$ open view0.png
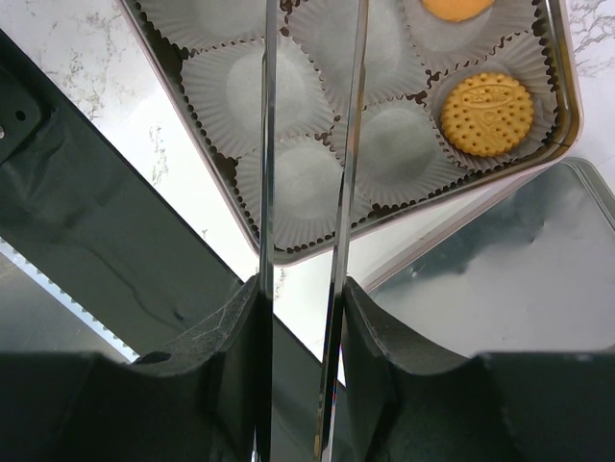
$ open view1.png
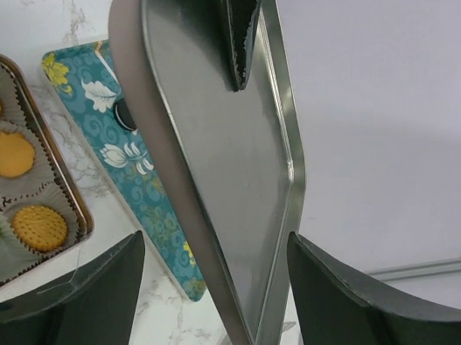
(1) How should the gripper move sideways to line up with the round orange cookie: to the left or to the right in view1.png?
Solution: Left
